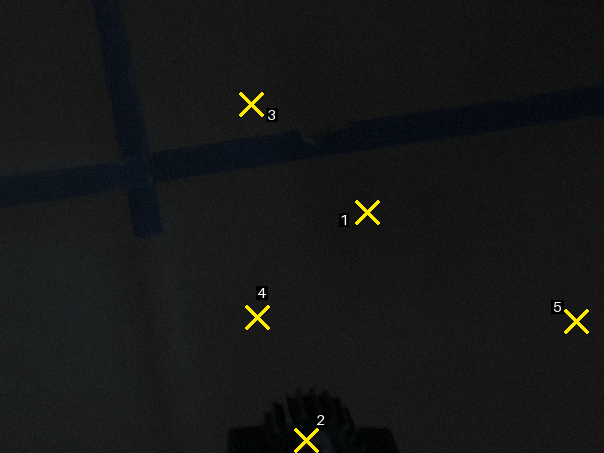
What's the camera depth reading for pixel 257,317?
9.3 inches
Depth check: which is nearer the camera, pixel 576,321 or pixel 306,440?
Pixel 306,440
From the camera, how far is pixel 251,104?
8.8 inches
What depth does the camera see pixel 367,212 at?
9.2 inches
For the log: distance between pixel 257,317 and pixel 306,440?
3.5 inches
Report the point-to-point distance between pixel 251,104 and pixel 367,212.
2.1 inches
